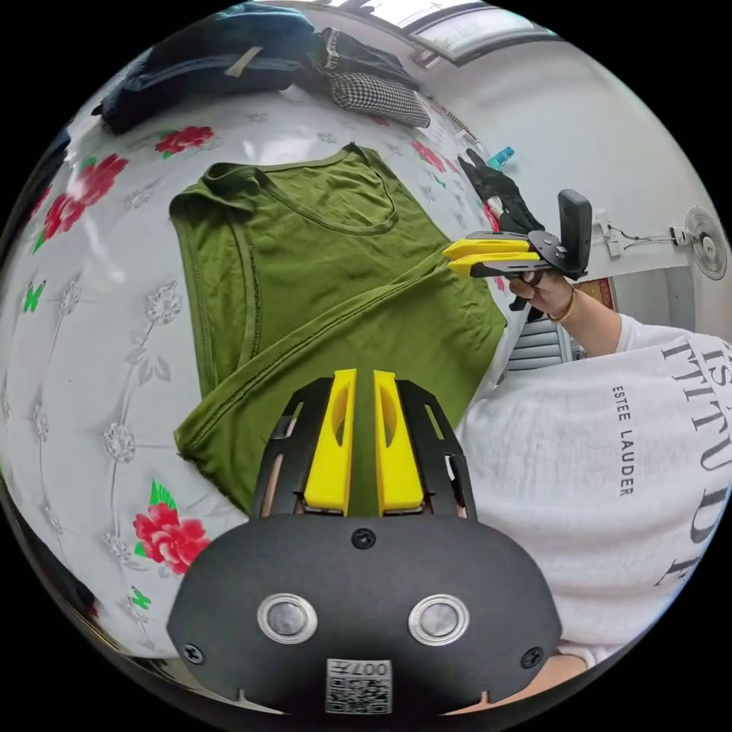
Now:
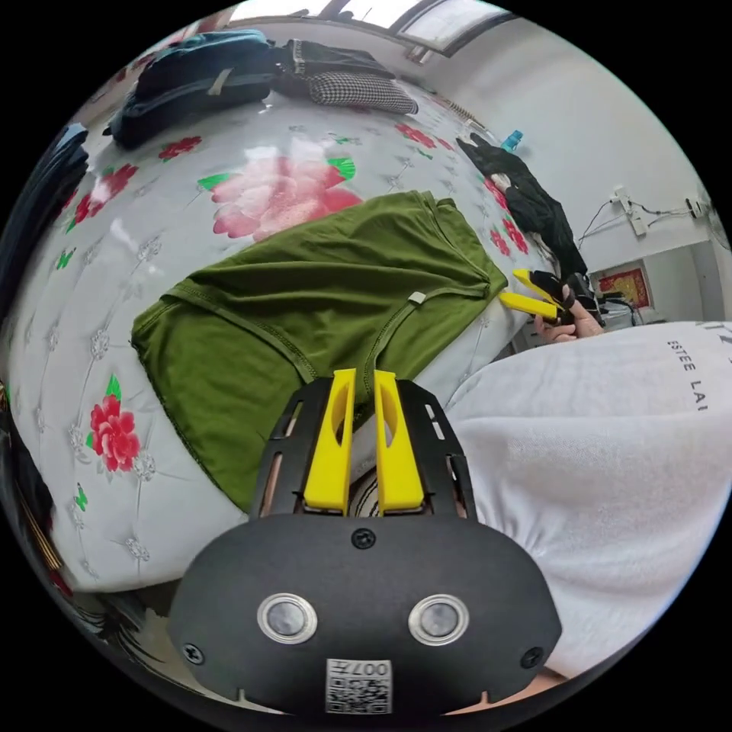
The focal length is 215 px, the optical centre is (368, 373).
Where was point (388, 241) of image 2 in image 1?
[430, 301]
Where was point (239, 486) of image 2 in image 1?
hidden
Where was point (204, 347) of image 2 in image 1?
hidden
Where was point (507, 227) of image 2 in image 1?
hidden
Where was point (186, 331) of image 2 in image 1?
[257, 427]
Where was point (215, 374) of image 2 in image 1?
hidden
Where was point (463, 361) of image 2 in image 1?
[477, 405]
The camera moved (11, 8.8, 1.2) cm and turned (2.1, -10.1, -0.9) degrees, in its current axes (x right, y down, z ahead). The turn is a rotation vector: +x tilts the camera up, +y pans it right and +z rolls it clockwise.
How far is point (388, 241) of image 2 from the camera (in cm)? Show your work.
Match in image 1: (430, 301)
Lens distortion: too large to triangulate
Depth by eye ≈ 25.6 cm
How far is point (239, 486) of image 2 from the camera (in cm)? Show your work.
Match in image 1: hidden, so can't triangulate
Depth by eye ≈ 15.7 cm
